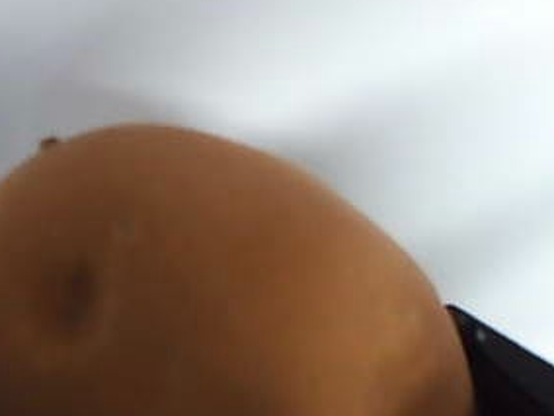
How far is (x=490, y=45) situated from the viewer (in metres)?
0.177

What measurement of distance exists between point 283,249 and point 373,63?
3.06 inches

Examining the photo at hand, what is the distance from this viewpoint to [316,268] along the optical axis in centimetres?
10.5

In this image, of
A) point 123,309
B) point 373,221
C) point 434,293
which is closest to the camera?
point 123,309

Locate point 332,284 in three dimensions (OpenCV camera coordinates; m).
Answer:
(0.006, 0.009, 0.104)

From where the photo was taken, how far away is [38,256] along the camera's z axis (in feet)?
0.341

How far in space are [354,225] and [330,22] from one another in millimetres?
43

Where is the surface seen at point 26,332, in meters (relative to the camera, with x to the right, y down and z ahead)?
(-0.029, 0.014, 0.100)

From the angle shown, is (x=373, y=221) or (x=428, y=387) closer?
(x=428, y=387)

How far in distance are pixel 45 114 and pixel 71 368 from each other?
0.076 metres

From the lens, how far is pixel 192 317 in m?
0.097

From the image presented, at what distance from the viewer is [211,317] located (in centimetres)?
9.7

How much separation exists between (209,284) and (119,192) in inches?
0.70

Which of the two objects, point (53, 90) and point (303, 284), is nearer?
point (303, 284)

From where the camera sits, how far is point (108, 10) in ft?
0.526

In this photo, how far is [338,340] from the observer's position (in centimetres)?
10.0

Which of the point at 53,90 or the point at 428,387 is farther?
the point at 53,90

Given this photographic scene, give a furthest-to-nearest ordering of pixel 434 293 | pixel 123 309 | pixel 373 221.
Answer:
1. pixel 373 221
2. pixel 434 293
3. pixel 123 309

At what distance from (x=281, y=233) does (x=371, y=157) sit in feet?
0.239

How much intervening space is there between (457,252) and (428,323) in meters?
0.072

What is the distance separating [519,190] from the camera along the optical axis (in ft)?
0.609

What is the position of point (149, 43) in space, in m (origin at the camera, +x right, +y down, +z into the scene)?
(-0.024, -0.030, 0.162)

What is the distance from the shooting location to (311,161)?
17.3cm
